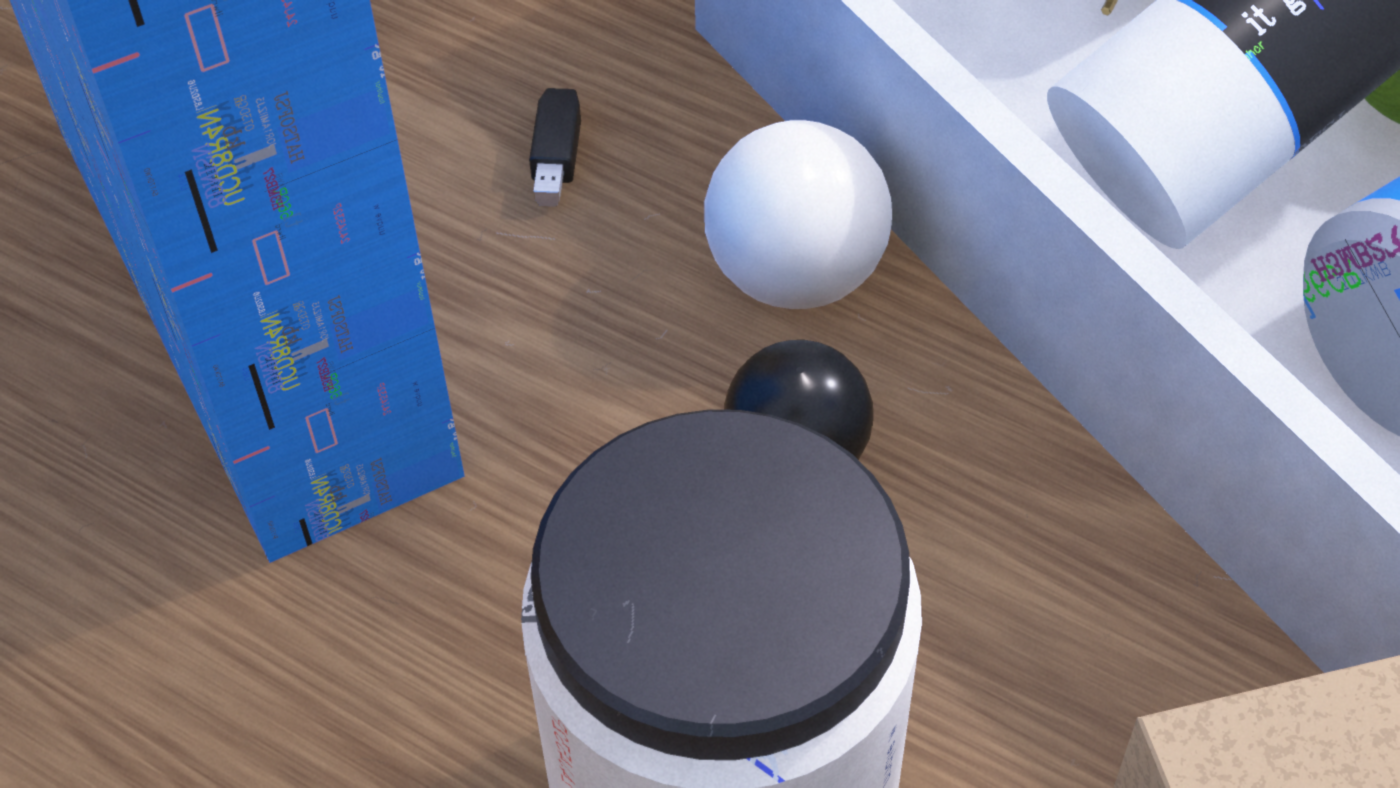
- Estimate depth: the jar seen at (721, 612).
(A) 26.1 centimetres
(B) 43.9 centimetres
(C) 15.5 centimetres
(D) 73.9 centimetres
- (B) 43.9 centimetres
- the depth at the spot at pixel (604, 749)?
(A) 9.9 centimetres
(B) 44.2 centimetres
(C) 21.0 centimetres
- (B) 44.2 centimetres
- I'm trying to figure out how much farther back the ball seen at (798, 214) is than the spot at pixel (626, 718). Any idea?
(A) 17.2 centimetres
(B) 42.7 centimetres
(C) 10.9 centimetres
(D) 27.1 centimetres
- (A) 17.2 centimetres
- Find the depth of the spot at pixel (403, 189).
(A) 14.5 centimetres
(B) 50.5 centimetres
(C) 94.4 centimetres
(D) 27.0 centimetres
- (B) 50.5 centimetres
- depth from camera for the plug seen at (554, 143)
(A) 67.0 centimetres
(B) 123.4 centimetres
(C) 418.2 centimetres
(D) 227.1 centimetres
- (A) 67.0 centimetres
